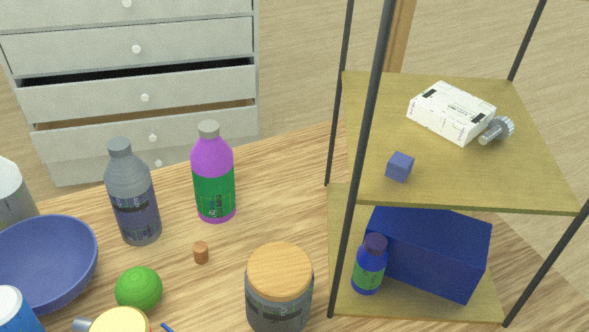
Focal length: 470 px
depth check: the surface at (389, 16) beyond the bottle located at (131, 194)? Write 1 for yes and 0 for no.

0

Please report the distance between the lens and the cube located at (399, 166). Use cm.

50cm.

Need depth of the box located at (433, 249) from the camera. Use cm.

63cm.

Any idea how far the bottle located at (131, 194) is from the surface at (446, 237)? Use cm.

44cm.

Could you check which is nearer to the camera, the surface at (401, 217) or the surface at (337, 159)?

The surface at (401, 217).

